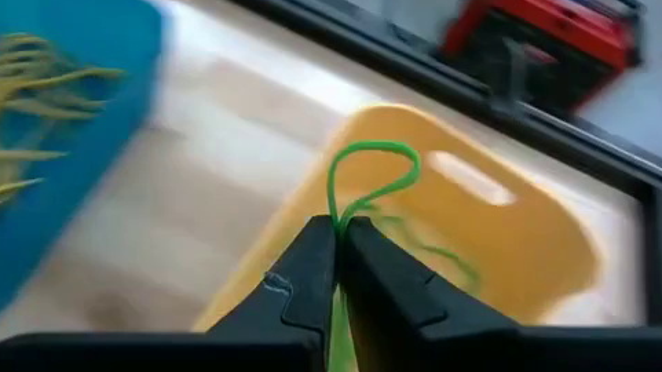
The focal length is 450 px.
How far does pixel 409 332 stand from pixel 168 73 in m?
0.283

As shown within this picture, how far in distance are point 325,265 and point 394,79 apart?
294 mm

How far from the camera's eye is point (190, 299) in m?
0.240

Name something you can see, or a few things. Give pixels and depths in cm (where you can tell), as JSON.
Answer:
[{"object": "green band", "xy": [369, 181]}, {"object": "yellow basket", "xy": [511, 243], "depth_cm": 25.6}]

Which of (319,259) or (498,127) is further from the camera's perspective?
(498,127)

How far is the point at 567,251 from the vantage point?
0.234 metres

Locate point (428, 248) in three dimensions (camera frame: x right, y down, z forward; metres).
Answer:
(0.061, 0.039, 0.290)

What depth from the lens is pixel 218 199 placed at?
270mm

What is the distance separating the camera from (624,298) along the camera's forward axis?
1.055 feet

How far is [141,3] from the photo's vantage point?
0.239m

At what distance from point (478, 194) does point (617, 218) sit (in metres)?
0.168

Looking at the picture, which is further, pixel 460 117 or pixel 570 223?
pixel 460 117

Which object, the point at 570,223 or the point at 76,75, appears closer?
the point at 570,223

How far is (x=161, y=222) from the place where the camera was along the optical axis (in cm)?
25.4

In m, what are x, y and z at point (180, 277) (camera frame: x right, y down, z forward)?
(-0.082, 0.050, 0.244)

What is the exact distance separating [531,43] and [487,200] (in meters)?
1.331

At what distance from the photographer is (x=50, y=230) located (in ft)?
0.699

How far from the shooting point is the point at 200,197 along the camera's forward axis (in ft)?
0.876
